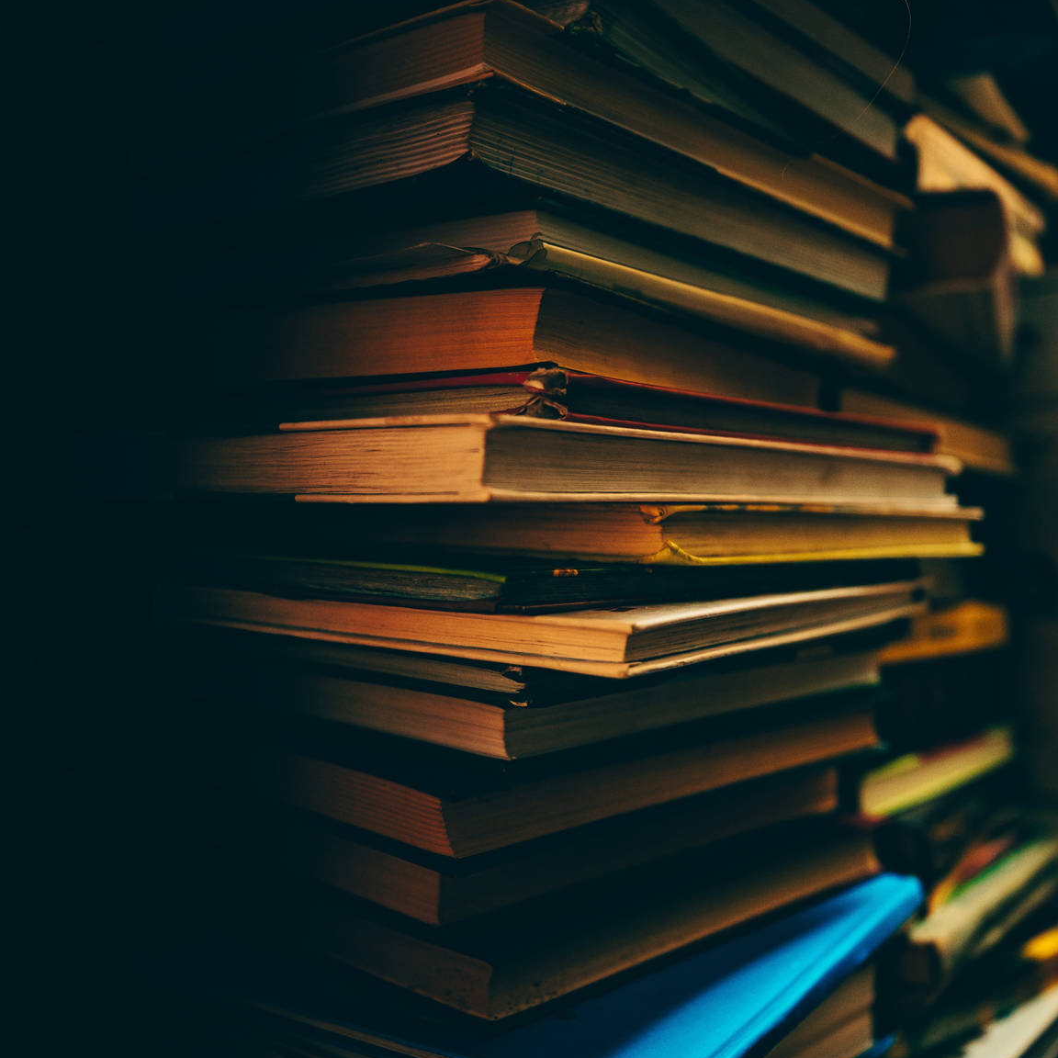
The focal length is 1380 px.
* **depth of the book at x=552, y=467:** 35.1 cm
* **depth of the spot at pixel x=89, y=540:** 44.5 cm
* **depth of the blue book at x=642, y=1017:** 37.1 cm
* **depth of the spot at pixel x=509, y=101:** 35.4 cm
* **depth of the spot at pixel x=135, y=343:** 44.7 cm
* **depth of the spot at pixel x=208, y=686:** 42.8 cm
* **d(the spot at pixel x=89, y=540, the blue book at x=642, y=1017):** 22.6 cm
